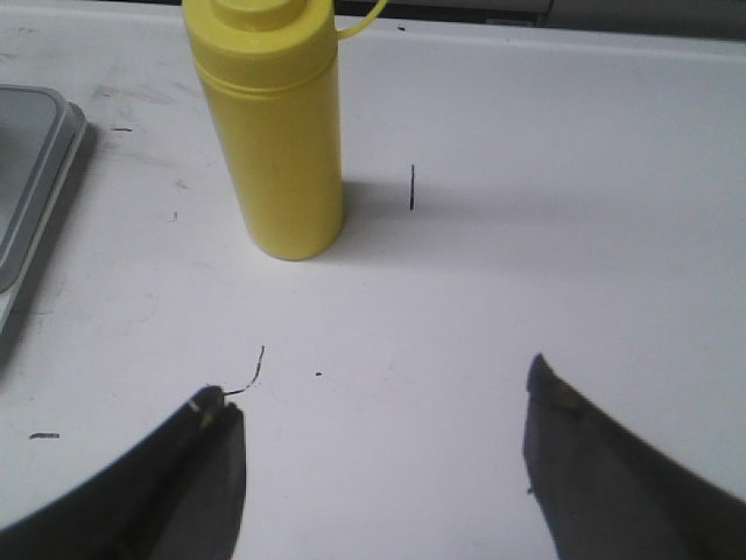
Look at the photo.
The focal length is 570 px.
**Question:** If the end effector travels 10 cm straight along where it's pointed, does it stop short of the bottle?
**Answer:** Yep

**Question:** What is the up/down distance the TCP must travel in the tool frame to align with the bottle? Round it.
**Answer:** 7 cm up

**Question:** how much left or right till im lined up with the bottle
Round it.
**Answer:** 4 cm to the left

